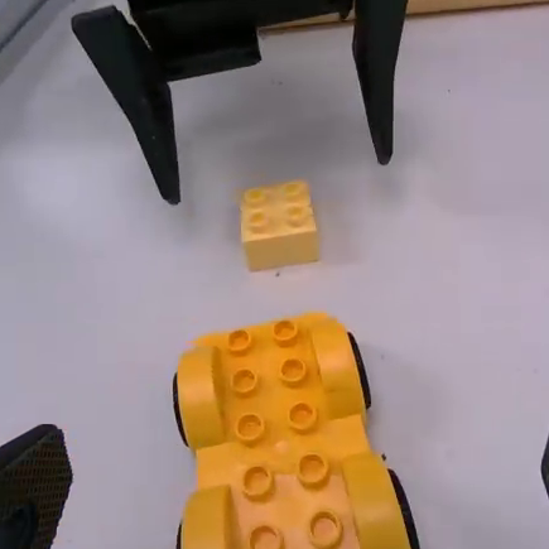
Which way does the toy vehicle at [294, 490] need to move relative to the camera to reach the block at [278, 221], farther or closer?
farther

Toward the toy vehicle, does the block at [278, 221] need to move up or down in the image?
down

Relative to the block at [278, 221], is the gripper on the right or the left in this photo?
right

